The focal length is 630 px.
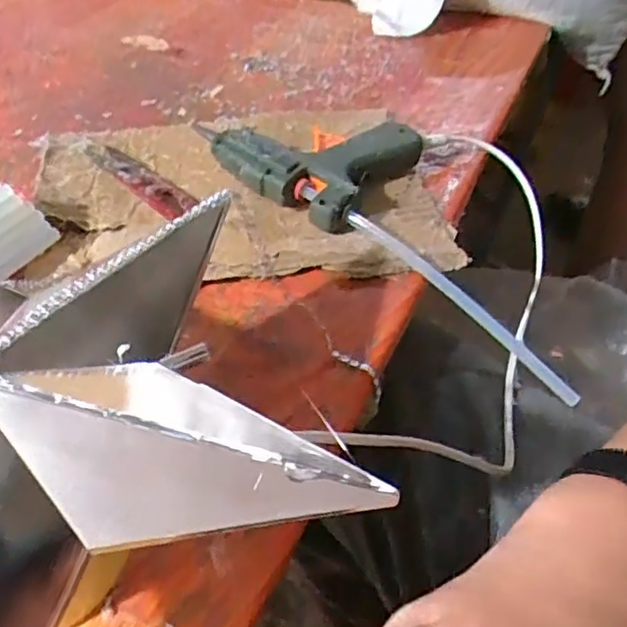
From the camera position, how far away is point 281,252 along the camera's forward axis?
37.9 cm

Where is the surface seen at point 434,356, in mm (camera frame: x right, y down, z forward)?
(88, 32, 458)

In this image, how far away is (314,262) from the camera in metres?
0.379

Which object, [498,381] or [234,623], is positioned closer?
[234,623]

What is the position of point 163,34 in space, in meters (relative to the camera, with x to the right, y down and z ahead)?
(-0.142, -0.264, 0.592)

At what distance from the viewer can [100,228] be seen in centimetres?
39.5

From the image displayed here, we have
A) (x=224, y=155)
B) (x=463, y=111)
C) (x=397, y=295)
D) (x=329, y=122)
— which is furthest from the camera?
(x=463, y=111)

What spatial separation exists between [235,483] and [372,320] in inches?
6.89

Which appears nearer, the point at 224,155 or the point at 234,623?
the point at 234,623

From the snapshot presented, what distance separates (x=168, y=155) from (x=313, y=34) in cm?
23.9

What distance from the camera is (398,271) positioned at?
0.382 metres

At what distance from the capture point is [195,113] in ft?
1.671

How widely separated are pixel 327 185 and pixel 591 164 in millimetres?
1410

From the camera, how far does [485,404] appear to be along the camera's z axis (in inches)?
17.12

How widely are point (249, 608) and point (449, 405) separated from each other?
0.225 meters

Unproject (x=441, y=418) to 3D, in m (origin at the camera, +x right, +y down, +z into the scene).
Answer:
(0.087, 0.071, 0.422)

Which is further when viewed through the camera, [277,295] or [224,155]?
[224,155]

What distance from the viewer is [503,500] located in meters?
0.389

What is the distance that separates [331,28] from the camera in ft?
1.999

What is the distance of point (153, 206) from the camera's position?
0.406 meters

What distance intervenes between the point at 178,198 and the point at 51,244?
86 mm

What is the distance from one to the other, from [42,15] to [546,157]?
1.318 metres

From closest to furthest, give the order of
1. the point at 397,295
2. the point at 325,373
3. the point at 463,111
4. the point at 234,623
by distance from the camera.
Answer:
the point at 234,623
the point at 325,373
the point at 397,295
the point at 463,111
